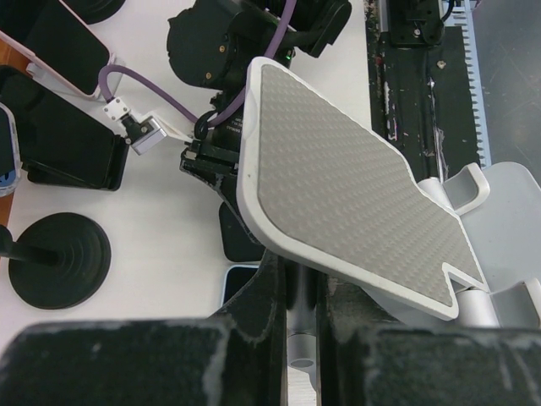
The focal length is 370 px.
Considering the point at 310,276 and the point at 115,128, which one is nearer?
the point at 310,276

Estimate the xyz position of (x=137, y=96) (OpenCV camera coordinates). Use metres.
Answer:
(-0.174, -0.141, 0.503)

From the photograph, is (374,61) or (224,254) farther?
(374,61)

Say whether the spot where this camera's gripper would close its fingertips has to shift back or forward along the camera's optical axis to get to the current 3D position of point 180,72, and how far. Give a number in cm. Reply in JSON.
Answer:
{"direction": "forward", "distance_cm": 13.7}

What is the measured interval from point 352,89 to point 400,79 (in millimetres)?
65

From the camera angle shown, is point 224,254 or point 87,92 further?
point 87,92

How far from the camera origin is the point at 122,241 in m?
0.457

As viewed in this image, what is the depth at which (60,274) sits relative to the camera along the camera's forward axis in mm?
438

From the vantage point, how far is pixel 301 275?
10.5 centimetres

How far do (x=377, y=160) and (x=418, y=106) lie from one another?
1.299ft

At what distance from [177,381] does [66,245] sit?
472 mm

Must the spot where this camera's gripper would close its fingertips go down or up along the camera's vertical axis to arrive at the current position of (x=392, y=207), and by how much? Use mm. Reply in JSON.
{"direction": "up", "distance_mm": 18}

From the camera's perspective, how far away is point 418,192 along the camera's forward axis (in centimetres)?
12.1

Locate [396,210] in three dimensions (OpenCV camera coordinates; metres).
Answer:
(0.037, 0.002, 0.102)

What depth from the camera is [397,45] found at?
0.477 metres

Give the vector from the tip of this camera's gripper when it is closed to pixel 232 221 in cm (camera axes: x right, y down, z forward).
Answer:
(-5.7, 0.2, 29.2)

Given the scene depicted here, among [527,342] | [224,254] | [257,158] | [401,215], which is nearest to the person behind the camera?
[527,342]

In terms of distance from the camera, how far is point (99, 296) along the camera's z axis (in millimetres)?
445

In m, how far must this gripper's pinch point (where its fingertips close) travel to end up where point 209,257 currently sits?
0.308

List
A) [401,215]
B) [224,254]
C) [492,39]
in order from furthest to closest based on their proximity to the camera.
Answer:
[492,39] → [224,254] → [401,215]

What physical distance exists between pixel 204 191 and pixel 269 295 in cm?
38.1

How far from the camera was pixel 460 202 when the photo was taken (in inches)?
5.25

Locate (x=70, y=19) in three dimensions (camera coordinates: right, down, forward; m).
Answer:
(-0.224, -0.206, 0.435)

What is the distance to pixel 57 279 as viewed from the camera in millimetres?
437

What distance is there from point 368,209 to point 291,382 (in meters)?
0.047

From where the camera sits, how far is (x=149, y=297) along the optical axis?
0.438m

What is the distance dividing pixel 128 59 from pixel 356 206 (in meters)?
0.517
